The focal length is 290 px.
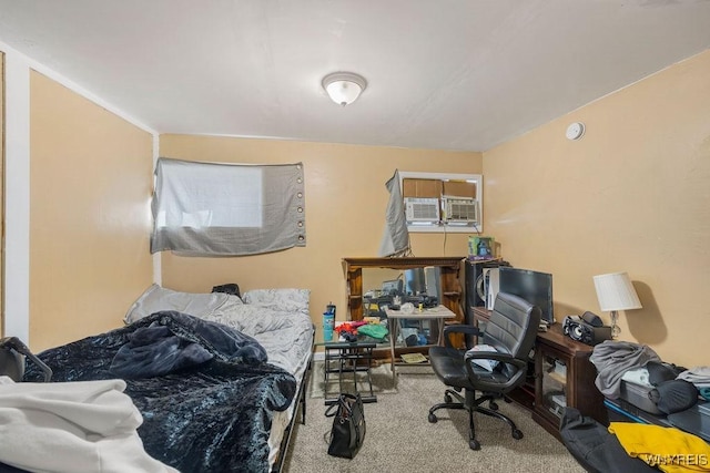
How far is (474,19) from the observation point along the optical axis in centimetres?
151

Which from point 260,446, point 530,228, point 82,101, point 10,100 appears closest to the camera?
point 260,446

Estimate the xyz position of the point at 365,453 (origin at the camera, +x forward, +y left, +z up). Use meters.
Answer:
(1.91, -0.07, -1.42)

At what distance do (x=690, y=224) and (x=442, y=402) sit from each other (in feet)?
6.94

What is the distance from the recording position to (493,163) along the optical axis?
366 centimetres

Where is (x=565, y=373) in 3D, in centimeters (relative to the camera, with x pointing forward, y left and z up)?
(215, -155, -101)

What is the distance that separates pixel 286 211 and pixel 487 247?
2427mm

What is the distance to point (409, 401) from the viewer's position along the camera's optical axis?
252 cm

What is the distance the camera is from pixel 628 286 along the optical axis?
6.52 ft

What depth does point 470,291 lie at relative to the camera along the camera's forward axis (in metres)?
3.41

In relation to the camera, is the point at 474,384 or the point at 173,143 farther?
the point at 173,143

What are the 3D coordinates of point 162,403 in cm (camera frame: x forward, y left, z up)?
(124, 81, -71)

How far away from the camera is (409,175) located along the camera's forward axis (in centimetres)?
367

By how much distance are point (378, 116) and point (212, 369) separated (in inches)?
94.3

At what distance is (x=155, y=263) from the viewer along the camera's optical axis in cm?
317

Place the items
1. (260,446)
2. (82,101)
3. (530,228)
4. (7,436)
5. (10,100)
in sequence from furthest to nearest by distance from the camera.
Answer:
(530,228), (82,101), (10,100), (260,446), (7,436)

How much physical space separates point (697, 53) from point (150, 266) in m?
4.68

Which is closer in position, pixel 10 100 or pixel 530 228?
pixel 10 100

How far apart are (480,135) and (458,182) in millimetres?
675

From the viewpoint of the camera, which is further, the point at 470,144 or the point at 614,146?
the point at 470,144

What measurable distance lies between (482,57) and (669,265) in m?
1.82

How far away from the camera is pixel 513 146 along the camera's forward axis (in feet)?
10.9

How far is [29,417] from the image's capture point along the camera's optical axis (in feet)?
2.09
